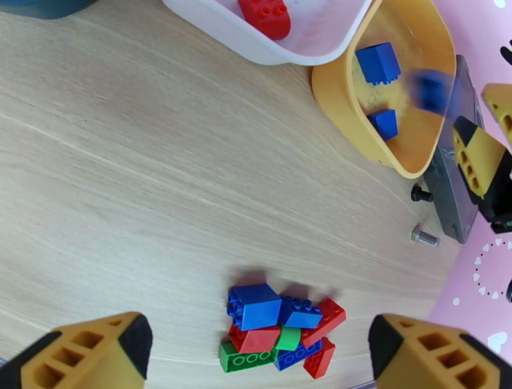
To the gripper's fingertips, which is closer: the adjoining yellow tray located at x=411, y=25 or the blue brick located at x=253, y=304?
the blue brick

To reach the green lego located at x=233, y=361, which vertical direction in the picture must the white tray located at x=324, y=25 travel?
down

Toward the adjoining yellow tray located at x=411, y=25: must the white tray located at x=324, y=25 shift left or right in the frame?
right

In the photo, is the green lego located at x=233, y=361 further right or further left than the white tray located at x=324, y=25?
left

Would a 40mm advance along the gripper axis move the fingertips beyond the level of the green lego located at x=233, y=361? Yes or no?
no

